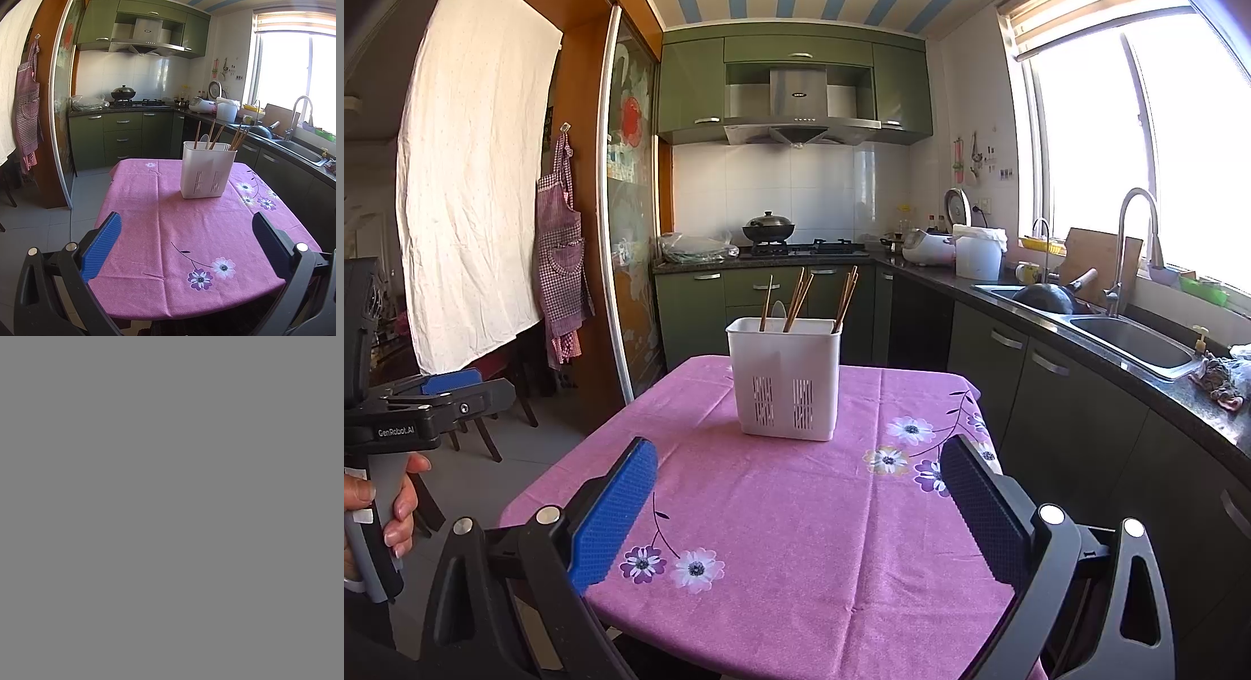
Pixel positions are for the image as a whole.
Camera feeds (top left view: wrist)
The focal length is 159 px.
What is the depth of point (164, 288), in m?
0.219
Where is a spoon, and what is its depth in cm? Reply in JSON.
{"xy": [205, 139], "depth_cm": 43.9}
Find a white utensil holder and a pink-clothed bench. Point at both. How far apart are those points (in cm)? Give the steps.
White utensil holder: pixel (207, 171), depth ≈ 42.5 cm
Pink-clothed bench: pixel (162, 232), depth ≈ 33.6 cm
Offset in the image plane ≈ 17.8 cm
Depth offset = 42.5 - 33.6 = 8.9 cm
Total distance = √(offset in the image plane² + depth offset²) = √(17.8² + 8.9²) = 19.9 cm
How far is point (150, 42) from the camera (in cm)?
138.2
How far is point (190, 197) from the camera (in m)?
0.460
